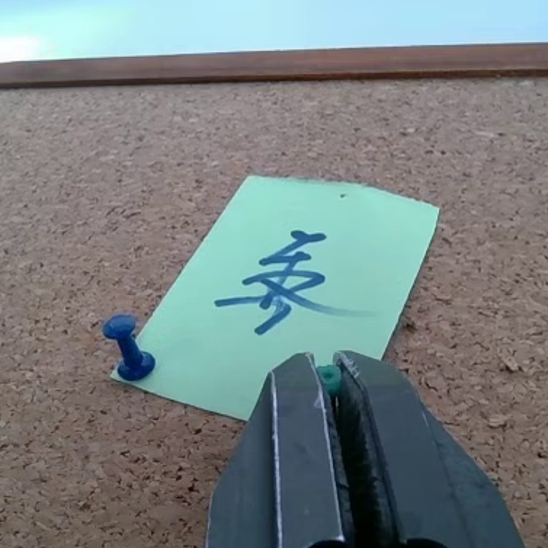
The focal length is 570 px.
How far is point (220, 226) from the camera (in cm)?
14.7
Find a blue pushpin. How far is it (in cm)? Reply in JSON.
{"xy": [135, 365], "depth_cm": 11.9}
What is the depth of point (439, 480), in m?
0.064
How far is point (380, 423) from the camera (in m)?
0.072
